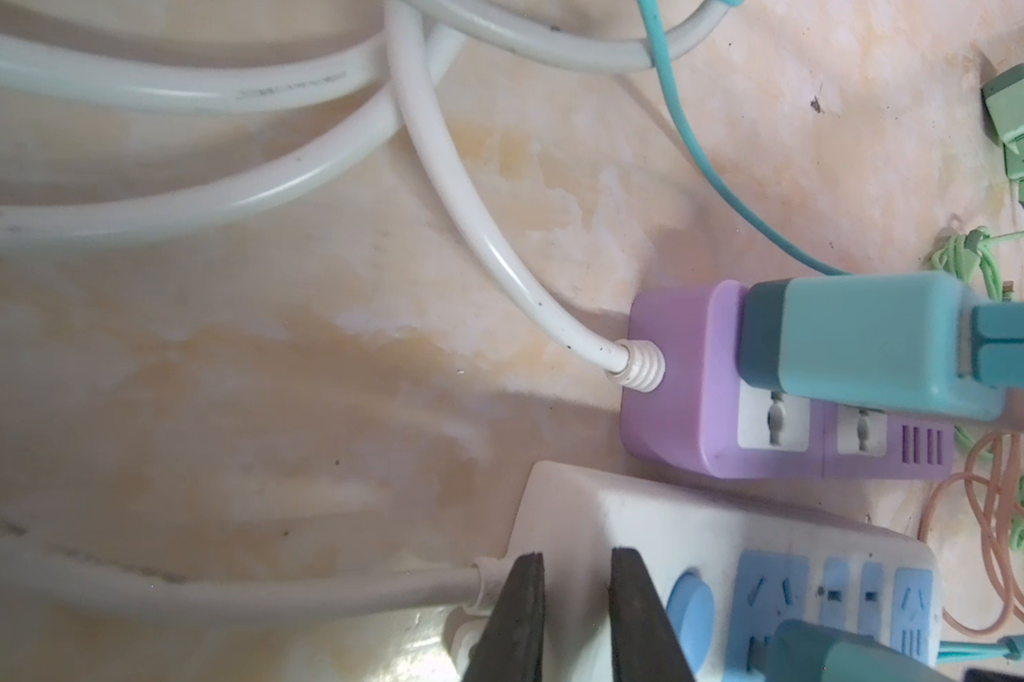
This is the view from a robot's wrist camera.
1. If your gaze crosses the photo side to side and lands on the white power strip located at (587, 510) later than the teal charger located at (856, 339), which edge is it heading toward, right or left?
left
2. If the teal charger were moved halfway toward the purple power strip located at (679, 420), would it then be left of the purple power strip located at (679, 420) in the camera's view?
no
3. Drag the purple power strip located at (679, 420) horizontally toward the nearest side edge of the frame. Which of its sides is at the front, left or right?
right
